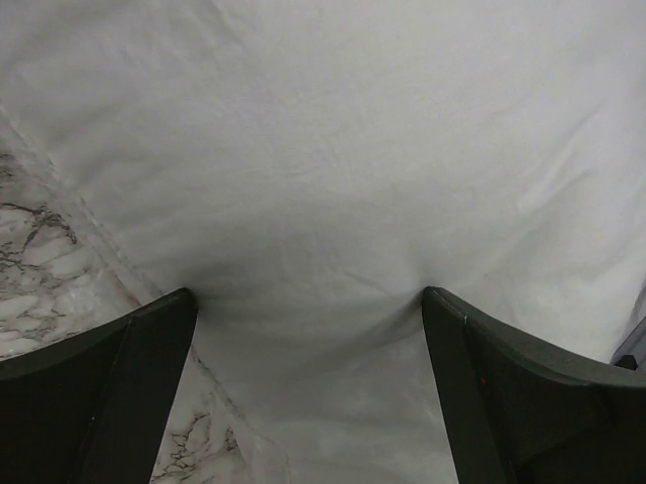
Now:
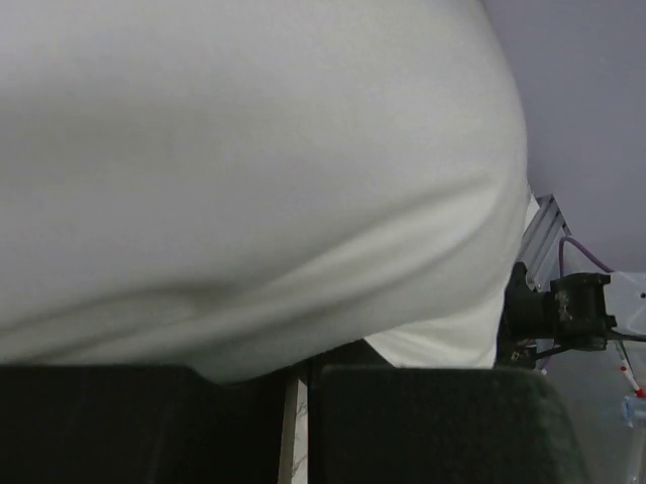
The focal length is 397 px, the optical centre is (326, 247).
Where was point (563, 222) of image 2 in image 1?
out of view
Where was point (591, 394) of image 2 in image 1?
out of view
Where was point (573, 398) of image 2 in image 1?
out of view
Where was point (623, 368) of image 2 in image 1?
out of view
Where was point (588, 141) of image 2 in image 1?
out of view
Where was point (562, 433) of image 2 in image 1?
on the gripper
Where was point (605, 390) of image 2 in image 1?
out of view
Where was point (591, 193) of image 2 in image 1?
out of view
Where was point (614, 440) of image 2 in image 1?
out of view
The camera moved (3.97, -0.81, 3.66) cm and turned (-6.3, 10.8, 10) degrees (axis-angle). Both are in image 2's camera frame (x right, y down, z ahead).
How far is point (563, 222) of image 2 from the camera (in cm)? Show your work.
Same point in image 1: out of view, so can't triangulate
Depth by eye ≈ 75.6 cm
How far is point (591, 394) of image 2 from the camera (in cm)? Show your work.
Same point in image 1: out of view, so can't triangulate
Depth by eye ≈ 68.8 cm
